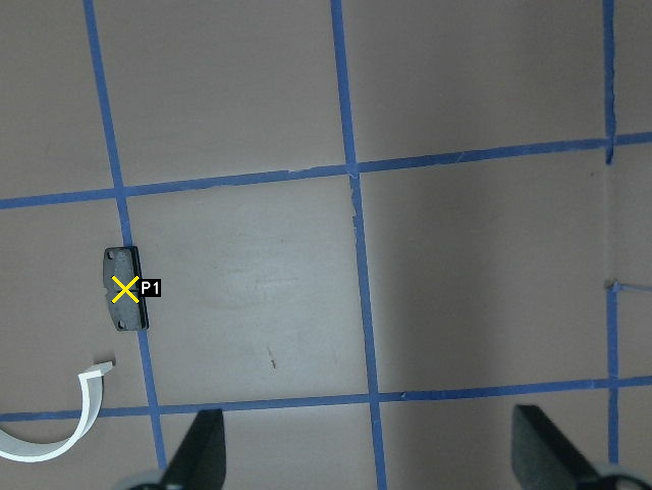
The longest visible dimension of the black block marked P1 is 89 mm.
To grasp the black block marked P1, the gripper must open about 39 mm.
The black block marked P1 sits 490 mm from the camera.
